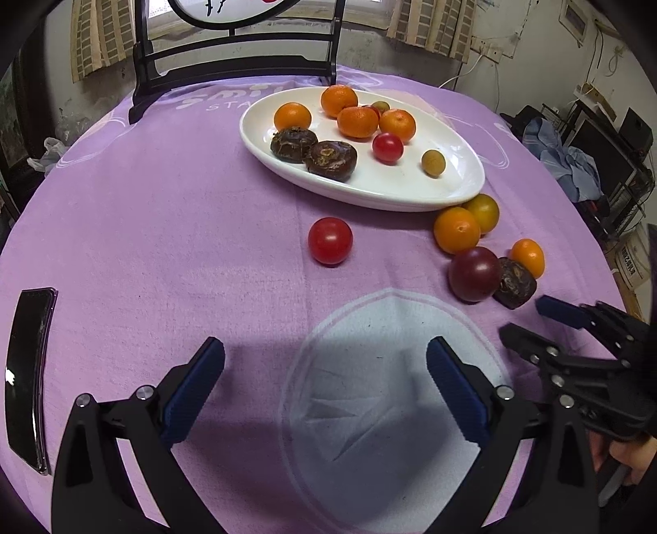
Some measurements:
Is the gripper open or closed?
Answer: It's open.
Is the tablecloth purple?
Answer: Yes, the tablecloth is purple.
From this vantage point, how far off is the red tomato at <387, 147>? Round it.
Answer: 0.21 meters
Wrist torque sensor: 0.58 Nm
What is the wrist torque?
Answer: 0.58 Nm
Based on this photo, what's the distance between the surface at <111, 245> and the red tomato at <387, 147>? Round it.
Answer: 0.26 meters
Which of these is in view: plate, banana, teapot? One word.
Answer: Plate
